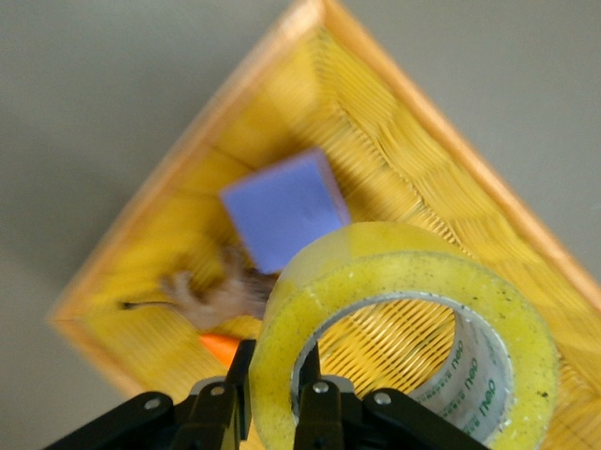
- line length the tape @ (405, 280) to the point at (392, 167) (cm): 17
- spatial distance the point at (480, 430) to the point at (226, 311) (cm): 20
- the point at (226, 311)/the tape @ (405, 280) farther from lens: point at (226, 311)
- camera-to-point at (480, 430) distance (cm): 13
